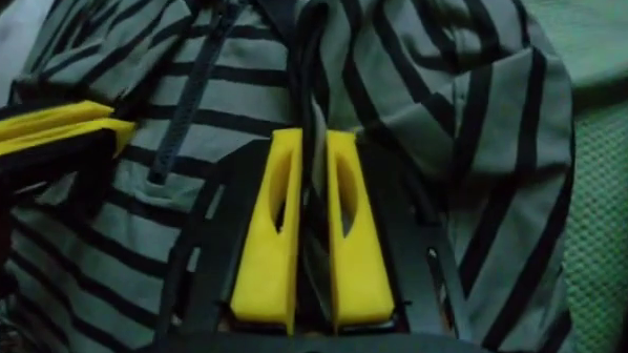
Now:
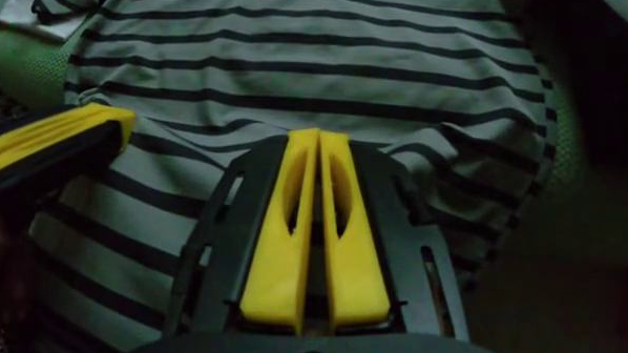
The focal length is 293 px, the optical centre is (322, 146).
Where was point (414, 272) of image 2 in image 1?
on the gripper
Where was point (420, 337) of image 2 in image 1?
on the gripper
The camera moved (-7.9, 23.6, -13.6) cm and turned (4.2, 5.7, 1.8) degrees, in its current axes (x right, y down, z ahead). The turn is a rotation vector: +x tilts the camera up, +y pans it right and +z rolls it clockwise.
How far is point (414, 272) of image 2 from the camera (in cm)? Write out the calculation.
In image 1: it moves with the camera, so can't triangulate
Depth ~ 6.7 cm
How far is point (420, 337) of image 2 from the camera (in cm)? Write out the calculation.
In image 1: it moves with the camera, so can't triangulate
Depth ~ 4.8 cm
